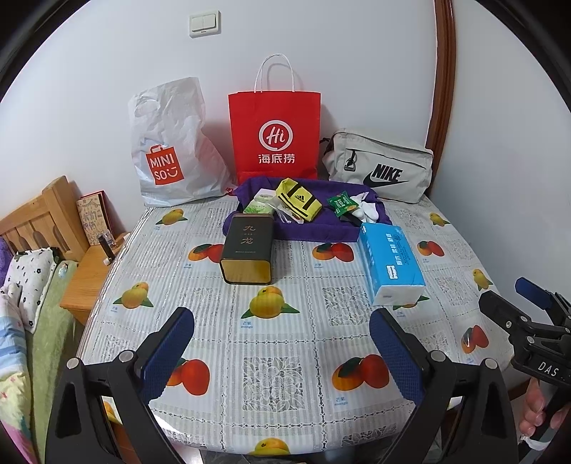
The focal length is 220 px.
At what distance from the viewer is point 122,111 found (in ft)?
1.53

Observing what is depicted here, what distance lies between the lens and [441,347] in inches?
10.23

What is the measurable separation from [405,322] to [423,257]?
18.9 centimetres

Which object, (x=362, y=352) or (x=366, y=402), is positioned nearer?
(x=366, y=402)

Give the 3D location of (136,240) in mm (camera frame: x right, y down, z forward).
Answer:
(-348, -18, 443)

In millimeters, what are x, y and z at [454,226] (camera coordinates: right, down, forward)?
(642, -82, 627)

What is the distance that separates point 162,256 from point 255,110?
0.40 m

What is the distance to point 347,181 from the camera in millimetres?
584

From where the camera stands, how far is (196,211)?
1.720 ft

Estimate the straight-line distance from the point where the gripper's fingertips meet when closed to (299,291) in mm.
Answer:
232

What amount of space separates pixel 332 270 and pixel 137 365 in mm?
365

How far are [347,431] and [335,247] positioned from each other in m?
0.34

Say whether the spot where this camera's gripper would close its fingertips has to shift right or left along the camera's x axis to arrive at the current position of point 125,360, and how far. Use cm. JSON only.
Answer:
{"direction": "left", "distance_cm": 6.0}

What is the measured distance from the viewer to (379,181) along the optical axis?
0.56 m

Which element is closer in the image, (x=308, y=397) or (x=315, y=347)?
(x=308, y=397)

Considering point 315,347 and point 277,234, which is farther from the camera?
point 277,234

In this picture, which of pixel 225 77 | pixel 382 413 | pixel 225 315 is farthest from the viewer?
pixel 225 77

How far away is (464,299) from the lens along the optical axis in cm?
32.4

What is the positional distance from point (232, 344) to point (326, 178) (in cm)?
57.4

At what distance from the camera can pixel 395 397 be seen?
21.7 cm

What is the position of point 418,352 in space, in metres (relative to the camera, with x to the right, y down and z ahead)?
(0.054, 0.041, 0.068)

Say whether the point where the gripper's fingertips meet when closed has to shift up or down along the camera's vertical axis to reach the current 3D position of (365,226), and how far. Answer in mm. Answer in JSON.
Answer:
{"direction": "up", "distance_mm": 76}

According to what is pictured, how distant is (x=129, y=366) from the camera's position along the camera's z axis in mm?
58

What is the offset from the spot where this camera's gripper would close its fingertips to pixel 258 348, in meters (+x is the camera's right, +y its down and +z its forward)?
(-0.032, 0.105, 0.152)

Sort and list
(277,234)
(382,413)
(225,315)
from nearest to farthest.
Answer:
(382,413) → (225,315) → (277,234)

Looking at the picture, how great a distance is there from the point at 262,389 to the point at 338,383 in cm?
10.0

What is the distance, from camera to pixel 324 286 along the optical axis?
1.207ft
